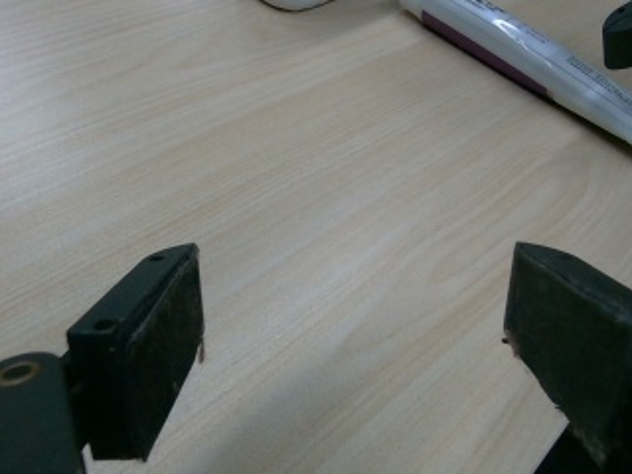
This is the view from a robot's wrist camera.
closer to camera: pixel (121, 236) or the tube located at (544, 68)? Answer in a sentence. From the camera's viewpoint, the closer of pixel (121, 236) and the tube located at (544, 68) is pixel (121, 236).
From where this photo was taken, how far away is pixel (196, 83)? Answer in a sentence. Pixel (196, 83) has a depth from the camera of 22.9 cm.
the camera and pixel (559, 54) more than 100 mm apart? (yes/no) Yes
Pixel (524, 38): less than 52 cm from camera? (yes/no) Yes
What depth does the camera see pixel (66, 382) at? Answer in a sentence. Pixel (66, 382) is at a depth of 6.2 cm.
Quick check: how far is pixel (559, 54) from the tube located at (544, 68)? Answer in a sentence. The segment joining pixel (559, 54) and the tube located at (544, 68) has a length of 1.2 cm.
